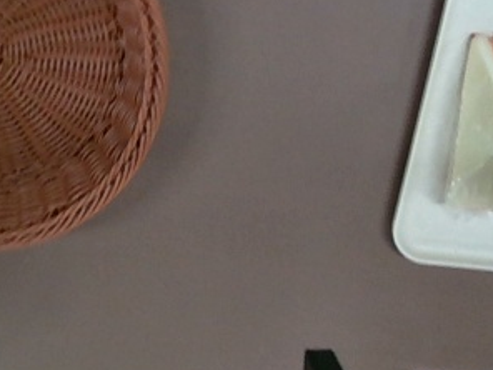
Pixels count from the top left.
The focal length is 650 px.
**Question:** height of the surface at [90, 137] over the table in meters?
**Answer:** 0.018 metres

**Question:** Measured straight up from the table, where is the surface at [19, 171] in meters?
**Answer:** 0.015 metres

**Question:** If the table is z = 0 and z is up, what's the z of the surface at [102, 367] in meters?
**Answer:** 0.000 metres

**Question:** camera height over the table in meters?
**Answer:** 0.499 metres

